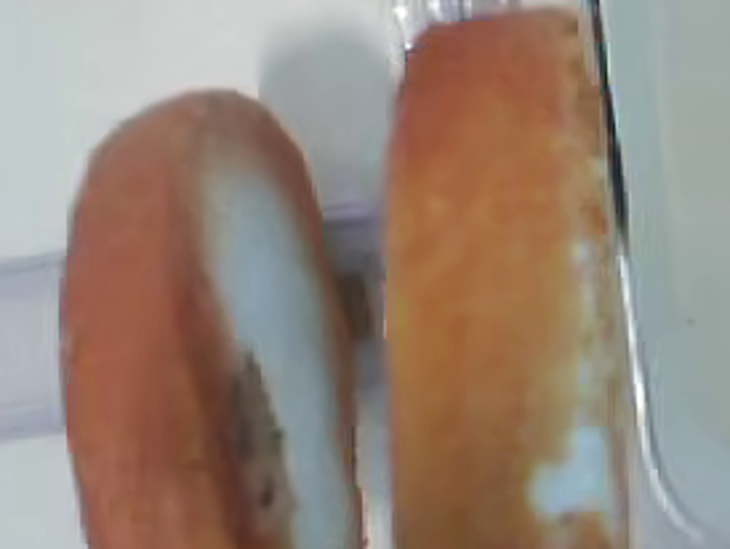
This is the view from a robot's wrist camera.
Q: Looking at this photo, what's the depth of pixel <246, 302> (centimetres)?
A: 18.1cm.
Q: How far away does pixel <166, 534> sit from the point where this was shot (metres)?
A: Roughly 0.159m.
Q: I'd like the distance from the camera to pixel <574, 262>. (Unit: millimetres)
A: Maybe 87mm.
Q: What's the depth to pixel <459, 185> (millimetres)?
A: Approximately 90mm.
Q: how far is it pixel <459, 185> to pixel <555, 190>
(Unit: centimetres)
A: About 0.7cm, straight-line.
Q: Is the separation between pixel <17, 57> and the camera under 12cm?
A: No
